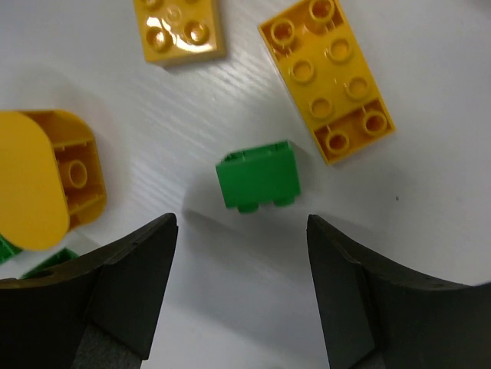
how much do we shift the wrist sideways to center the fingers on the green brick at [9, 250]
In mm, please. Left: 115 mm
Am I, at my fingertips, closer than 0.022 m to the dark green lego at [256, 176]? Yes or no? No
